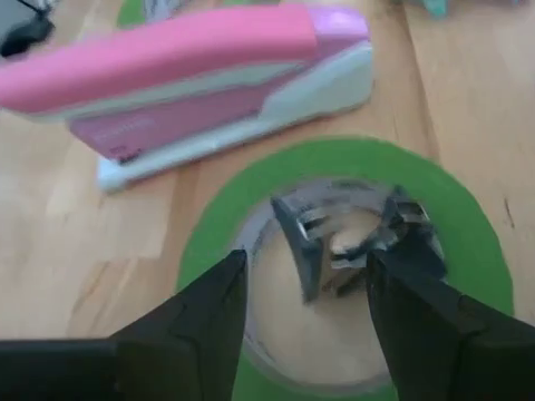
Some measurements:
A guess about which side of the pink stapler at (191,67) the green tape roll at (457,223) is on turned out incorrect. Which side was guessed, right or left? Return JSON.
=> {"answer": "left"}
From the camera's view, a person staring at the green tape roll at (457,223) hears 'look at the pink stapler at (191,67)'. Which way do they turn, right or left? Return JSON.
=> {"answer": "left"}
